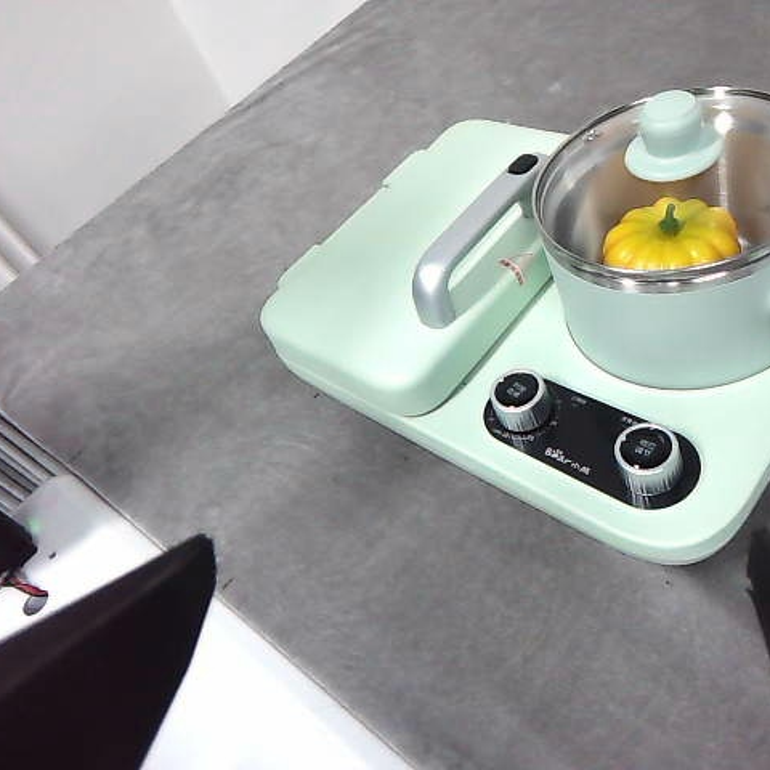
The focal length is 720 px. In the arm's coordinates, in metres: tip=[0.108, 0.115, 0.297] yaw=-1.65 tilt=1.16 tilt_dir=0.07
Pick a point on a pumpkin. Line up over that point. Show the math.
Pumpkin: pixel (669, 235)
Spot straight below the gripper: below the picture
Offset right in the picture ≈ 0.060 m
Offset up in the picture ≈ 0.290 m
Picture right, in the arm's axes = (cos(yaw), sin(yaw)) = (cos(-1.65), sin(-1.65)) = (-0.079, -0.997)
Picture up, in the arm's axes = (-sin(yaw), cos(yaw)) = (0.997, -0.079)
Move = offset right × picture right + offset up × picture up = 0.060 × (-0.079, -0.997) + 0.290 × (0.997, -0.079) = (0.284, -0.083) m
Target = tip + move = (0.108, 0.115) + (0.284, -0.083) = (0.392, 0.032) m
Distance to move = √(0.284² + (-0.083)²) = 0.296 m
Lined up already (within 0.02 m)? 0.296 ≥ 0.02, so no
